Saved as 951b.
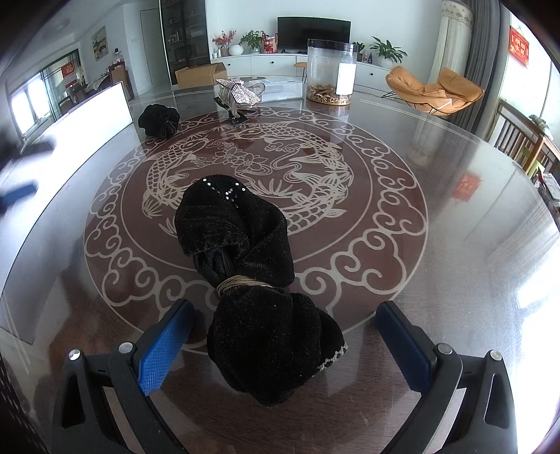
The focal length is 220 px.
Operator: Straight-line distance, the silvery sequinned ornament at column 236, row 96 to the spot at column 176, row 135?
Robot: About 0.101 m
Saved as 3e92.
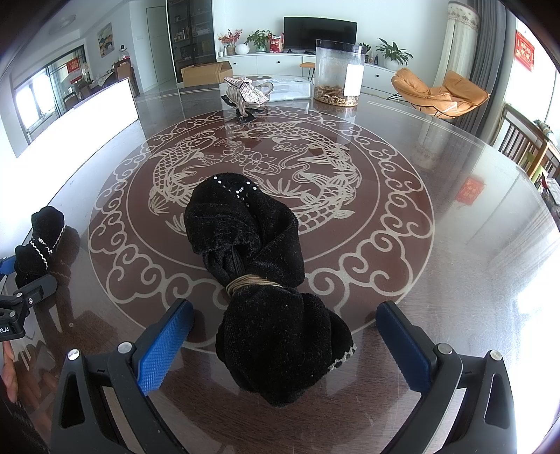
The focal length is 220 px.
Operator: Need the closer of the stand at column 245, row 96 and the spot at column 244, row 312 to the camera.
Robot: The spot at column 244, row 312
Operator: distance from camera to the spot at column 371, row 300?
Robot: About 0.119 m
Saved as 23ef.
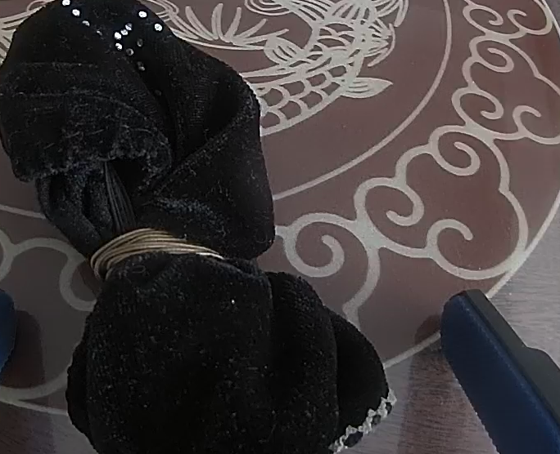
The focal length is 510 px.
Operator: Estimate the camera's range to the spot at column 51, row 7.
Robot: About 0.098 m
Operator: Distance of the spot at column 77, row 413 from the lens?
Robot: About 0.089 m
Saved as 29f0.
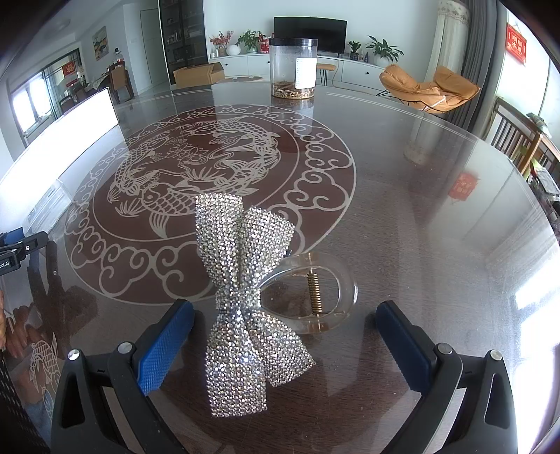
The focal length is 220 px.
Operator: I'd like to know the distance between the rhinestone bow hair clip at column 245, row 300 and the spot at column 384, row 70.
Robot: About 2.249 m
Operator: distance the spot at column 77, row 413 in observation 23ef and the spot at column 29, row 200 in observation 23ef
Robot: About 0.066 m
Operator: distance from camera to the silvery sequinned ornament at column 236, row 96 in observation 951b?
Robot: About 0.224 m
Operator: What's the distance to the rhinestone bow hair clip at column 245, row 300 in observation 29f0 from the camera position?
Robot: About 0.087 m
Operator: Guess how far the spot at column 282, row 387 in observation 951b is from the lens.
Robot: About 0.064 m
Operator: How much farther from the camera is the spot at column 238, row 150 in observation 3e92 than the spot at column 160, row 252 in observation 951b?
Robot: 0.075 m
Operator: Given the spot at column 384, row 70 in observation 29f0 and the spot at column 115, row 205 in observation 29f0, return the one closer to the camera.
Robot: The spot at column 115, row 205 in observation 29f0
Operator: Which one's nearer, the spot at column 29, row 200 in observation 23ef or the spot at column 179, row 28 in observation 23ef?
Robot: The spot at column 29, row 200 in observation 23ef
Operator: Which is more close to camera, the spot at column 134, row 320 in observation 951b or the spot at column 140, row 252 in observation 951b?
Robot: The spot at column 134, row 320 in observation 951b
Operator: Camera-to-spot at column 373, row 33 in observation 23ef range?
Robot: About 0.171 m
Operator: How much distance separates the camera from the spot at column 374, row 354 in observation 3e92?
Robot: About 0.099 m
